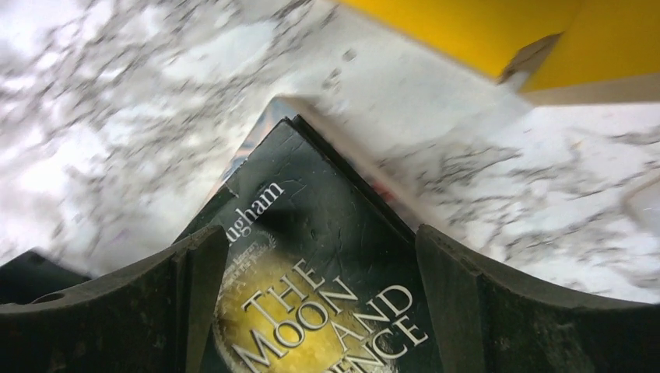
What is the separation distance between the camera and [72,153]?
23.2 cm

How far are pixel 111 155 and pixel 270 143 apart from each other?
0.14m

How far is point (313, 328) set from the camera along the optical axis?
0.17m

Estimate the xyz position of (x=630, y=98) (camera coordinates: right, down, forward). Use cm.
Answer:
(8.1, -2.4, 9.0)

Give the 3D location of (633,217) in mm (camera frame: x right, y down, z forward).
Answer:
(150, 14, 166)

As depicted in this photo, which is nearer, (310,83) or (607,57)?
(607,57)

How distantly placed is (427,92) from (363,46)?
4.1 cm

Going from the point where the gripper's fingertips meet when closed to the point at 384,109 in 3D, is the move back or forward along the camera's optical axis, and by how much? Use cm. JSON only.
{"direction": "forward", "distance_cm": 3.1}

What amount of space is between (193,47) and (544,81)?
7.15 inches

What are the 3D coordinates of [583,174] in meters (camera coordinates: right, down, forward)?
(0.125, -0.007, 0.167)

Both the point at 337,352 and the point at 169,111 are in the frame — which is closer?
the point at 337,352

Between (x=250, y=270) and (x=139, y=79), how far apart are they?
13.9 cm

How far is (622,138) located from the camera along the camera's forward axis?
0.16 metres

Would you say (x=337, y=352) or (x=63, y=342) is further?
(x=337, y=352)

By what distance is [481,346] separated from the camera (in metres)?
0.08

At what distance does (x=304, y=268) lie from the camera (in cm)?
16.4

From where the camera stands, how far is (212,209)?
17.1 cm

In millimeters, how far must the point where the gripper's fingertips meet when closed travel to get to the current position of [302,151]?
36

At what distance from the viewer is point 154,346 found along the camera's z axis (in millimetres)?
88

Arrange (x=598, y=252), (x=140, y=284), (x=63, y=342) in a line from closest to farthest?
(x=63, y=342) < (x=140, y=284) < (x=598, y=252)

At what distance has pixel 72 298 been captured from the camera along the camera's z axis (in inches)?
2.73

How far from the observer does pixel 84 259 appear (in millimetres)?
252

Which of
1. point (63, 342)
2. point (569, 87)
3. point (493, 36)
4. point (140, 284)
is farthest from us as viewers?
point (493, 36)

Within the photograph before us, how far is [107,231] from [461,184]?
240mm

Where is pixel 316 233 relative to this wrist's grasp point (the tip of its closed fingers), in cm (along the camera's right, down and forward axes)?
(-0.2, 0.2, 1.0)

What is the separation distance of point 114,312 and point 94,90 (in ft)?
0.66

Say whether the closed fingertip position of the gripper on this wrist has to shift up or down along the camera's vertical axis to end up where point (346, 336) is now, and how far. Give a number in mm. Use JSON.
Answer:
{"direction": "down", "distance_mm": 55}
